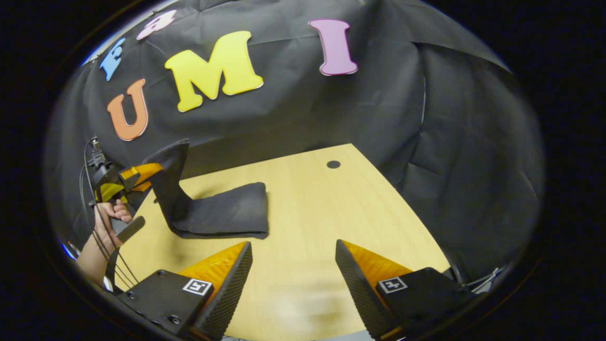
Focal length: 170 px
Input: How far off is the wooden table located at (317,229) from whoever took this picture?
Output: 39.6 cm
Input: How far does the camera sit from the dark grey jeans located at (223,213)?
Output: 42.3 cm
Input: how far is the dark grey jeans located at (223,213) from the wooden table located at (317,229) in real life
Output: 26.4 cm
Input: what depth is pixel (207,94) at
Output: 49.3 cm
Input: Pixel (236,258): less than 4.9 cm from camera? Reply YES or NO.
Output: NO
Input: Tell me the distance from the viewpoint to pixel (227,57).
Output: 43.0 cm
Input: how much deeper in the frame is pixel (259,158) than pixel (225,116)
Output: 14.6 cm
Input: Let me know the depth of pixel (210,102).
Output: 51.5 cm
